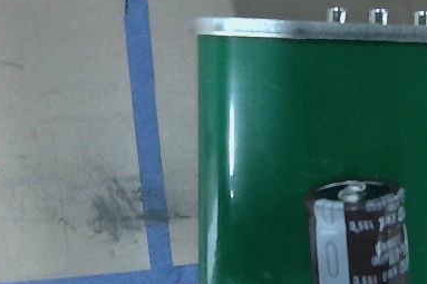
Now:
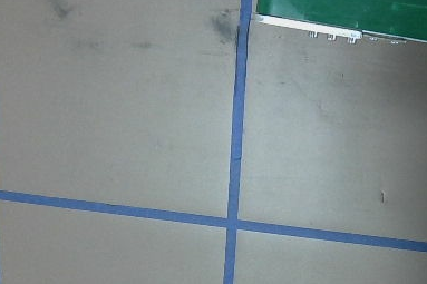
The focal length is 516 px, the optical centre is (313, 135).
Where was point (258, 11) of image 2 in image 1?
out of view
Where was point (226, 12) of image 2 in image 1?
out of view
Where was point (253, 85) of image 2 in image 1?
out of view
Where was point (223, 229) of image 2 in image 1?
out of view
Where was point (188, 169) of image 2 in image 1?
out of view
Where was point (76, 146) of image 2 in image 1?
out of view
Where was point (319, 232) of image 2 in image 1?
out of view
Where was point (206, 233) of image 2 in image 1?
out of view
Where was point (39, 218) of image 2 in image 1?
out of view
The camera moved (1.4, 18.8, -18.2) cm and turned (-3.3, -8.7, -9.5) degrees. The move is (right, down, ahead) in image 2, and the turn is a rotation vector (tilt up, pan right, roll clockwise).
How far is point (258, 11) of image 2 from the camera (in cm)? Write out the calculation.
Match in image 1: out of view, so can't triangulate
Depth ≈ 37.8 cm
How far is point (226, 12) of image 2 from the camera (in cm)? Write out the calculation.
Match in image 1: out of view, so can't triangulate
Depth ≈ 44.8 cm
